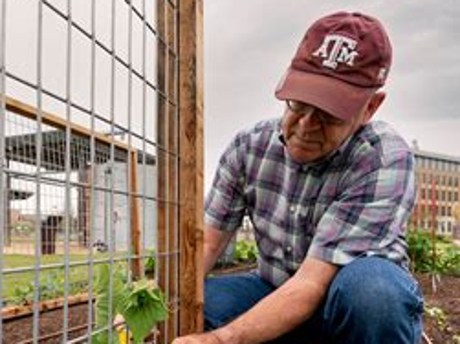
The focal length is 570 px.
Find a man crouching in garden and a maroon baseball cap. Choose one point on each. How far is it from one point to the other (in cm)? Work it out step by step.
Man crouching in garden: pixel (317, 247), depth ≈ 121.1 cm
Maroon baseball cap: pixel (338, 64), depth ≈ 110.5 cm
Gap in the image plane ≈ 35.9 cm
Depth gap = 121.1 − 110.5 = 10.6 cm
Straight-line distance = √(gap in the image plane² + depth gap²) = √(35.9² + 10.6²) = 37.4 cm
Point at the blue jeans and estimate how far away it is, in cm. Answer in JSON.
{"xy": [343, 326], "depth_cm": 116.4}
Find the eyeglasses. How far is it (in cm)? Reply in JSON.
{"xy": [312, 110], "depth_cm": 113.9}
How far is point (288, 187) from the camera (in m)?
1.35
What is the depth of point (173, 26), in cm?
111.1
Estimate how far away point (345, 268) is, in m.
1.20
